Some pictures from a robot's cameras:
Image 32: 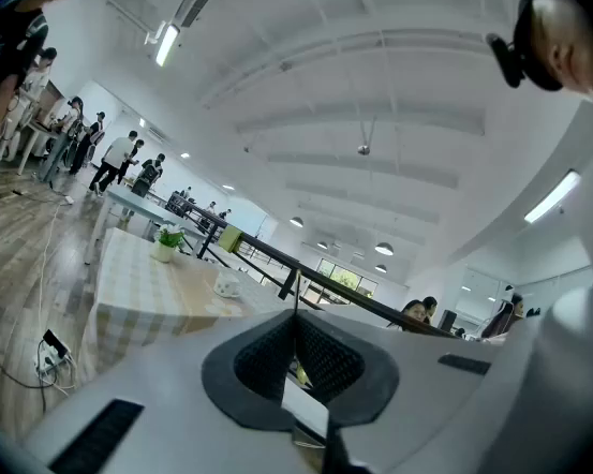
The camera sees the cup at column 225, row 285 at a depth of 2.1 feet.
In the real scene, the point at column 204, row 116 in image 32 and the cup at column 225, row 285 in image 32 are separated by 16.4 feet, point to point.
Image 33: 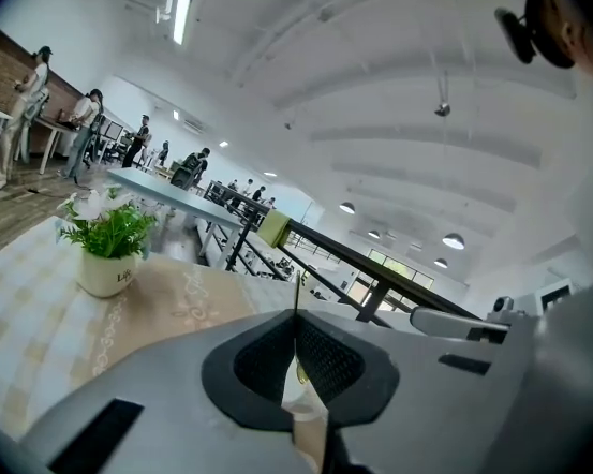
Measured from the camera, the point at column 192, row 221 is 8.9 feet away.
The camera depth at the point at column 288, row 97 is 10.0 feet.
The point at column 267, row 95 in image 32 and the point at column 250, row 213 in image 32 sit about 12.8 feet from each other.
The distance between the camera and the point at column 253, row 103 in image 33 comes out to 10.9 feet.
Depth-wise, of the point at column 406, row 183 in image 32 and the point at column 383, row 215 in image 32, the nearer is the point at column 406, row 183 in image 32.
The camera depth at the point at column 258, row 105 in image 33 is 11.2 feet.
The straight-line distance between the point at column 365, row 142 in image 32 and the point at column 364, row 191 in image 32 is 8.0 feet.
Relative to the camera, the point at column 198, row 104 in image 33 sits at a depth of 8.9 feet.
